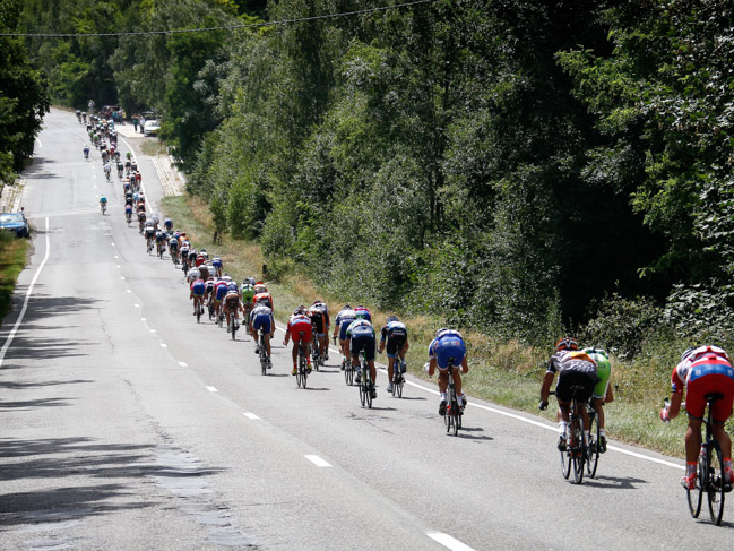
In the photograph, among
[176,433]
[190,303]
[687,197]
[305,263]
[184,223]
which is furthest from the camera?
[184,223]

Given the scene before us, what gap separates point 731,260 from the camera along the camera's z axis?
812 inches

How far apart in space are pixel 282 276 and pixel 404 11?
61.9 ft

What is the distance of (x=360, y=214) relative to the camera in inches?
1973

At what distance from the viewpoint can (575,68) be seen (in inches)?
1210

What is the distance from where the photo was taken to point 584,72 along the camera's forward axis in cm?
3086

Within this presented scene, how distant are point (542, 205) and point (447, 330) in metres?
18.6

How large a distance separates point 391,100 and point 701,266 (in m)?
16.4

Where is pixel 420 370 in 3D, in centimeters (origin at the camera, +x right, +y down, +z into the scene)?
(125, 224, 2525)

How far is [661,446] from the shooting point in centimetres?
1369

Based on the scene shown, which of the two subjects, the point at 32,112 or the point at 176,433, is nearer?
the point at 176,433

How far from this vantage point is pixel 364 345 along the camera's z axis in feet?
62.0

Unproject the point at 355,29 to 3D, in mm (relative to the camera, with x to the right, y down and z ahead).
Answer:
(-548, -11895, 51918)

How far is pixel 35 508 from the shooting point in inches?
389

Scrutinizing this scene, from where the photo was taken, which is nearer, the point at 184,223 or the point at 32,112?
the point at 32,112

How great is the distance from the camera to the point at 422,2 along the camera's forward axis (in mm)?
38914

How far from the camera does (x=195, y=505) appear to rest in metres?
9.86

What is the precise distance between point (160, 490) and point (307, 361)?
1163 cm

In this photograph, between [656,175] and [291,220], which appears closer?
[656,175]

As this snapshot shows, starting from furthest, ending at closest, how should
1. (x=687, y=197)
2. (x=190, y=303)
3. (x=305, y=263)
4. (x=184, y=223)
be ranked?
(x=184, y=223) > (x=305, y=263) > (x=190, y=303) > (x=687, y=197)

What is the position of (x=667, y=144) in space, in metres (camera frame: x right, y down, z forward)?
(7.93, -3.46, 28.12)

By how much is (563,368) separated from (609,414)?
5974 millimetres

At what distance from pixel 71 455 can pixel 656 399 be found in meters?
11.0
